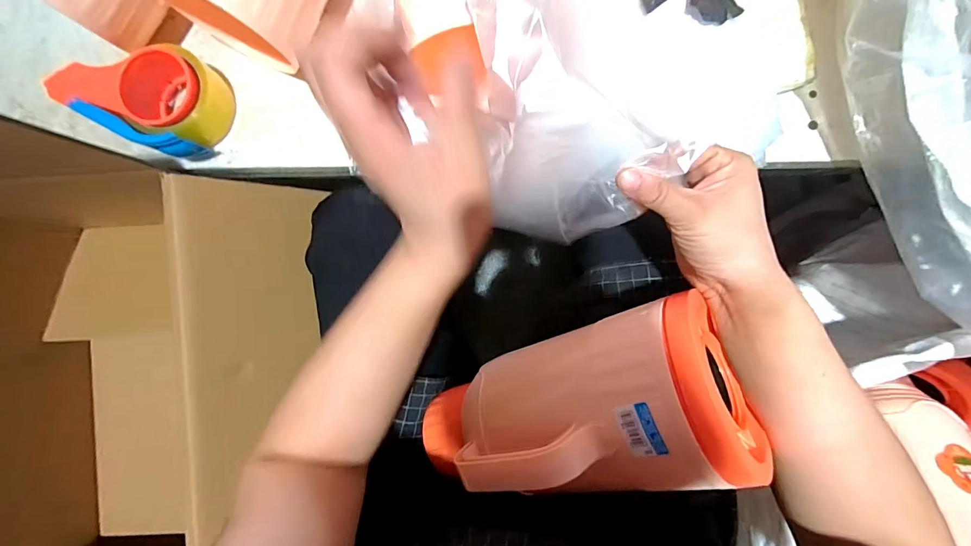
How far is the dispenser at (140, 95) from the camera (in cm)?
43.3
